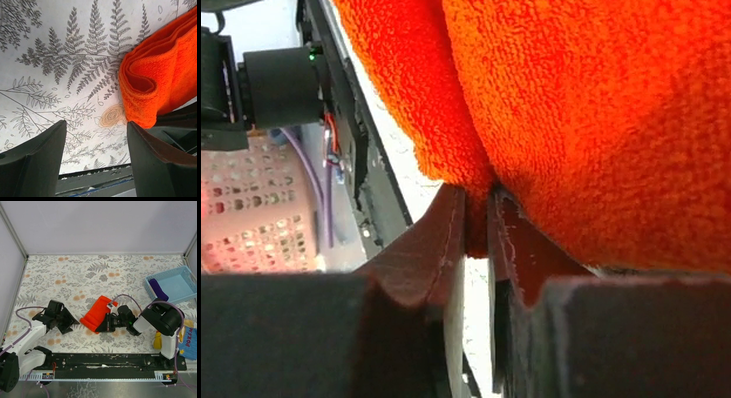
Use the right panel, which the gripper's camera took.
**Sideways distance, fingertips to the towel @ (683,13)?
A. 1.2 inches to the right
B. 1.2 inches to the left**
A

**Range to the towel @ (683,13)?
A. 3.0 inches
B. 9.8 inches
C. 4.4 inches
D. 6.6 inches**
A

